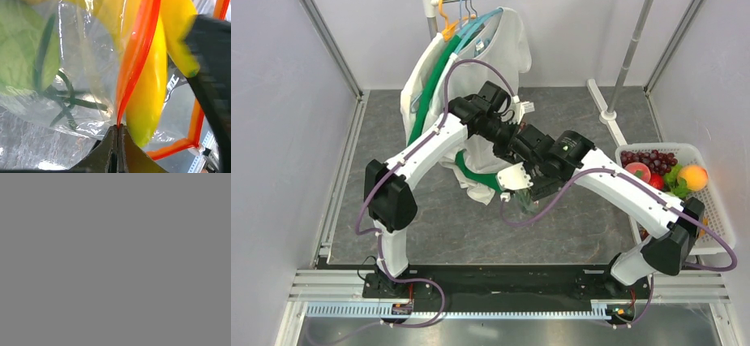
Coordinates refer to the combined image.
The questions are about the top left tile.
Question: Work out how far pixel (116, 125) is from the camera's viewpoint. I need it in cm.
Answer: 14.6 cm, roughly.

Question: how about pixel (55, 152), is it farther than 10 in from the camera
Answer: Yes.

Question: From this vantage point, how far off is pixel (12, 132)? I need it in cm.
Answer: I'd estimate 30.8 cm.

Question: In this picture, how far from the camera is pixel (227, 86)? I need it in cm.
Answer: Maybe 9.5 cm.

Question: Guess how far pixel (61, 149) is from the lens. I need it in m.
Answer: The depth is 0.372 m.

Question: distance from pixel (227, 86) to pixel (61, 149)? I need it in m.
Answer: Best guess: 0.327 m.

